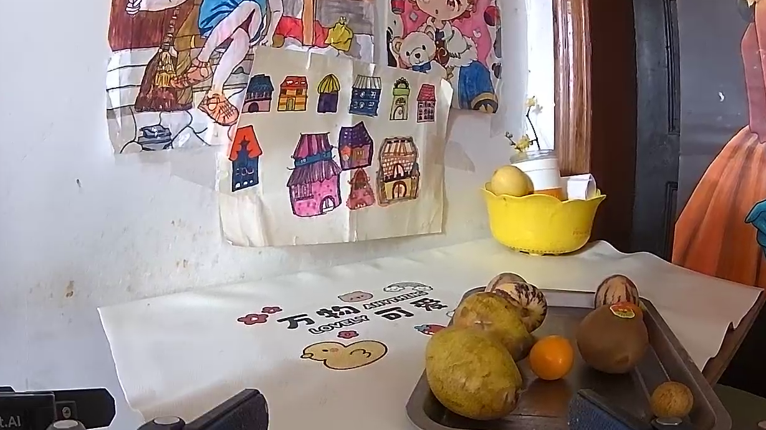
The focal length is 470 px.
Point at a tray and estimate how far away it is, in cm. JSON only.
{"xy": [538, 418], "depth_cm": 28.8}
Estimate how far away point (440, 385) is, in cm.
28.0
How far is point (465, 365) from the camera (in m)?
0.273
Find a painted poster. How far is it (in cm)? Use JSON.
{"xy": [445, 30], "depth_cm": 69.5}
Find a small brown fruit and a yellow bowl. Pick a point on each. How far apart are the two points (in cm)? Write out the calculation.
Small brown fruit: pixel (670, 398), depth: about 25.9 cm
Yellow bowl: pixel (535, 224), depth: about 69.4 cm
Difference in the image plane: about 16.4 cm
Depth difference = 69.4 - 25.9 = 43.5 cm
Total distance = sqrt(difference in the image plane^2 + depth difference^2) = sqrt(16.4^2 + 43.5^2) = 46.5 cm
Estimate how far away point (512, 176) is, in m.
0.681
